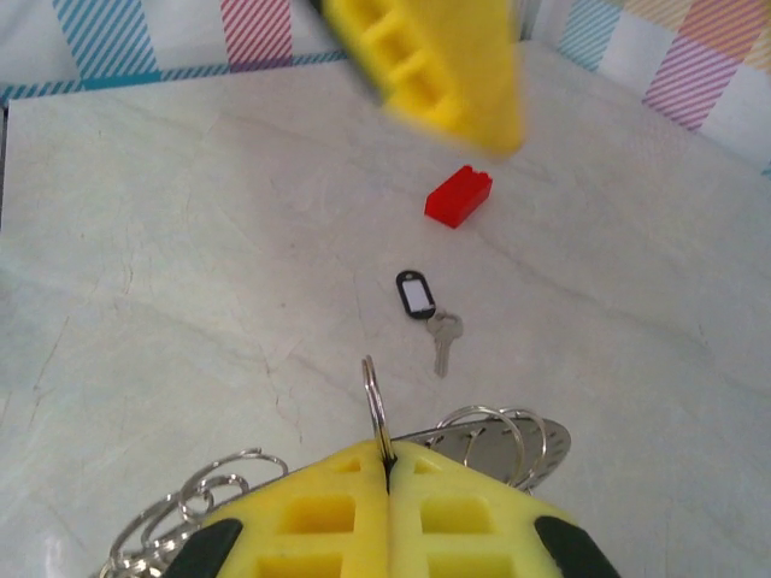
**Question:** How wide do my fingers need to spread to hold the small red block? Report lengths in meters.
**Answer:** 0.04 m

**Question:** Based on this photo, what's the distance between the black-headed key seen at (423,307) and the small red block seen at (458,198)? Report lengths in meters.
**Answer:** 0.12 m

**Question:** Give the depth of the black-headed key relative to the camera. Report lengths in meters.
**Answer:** 0.33 m

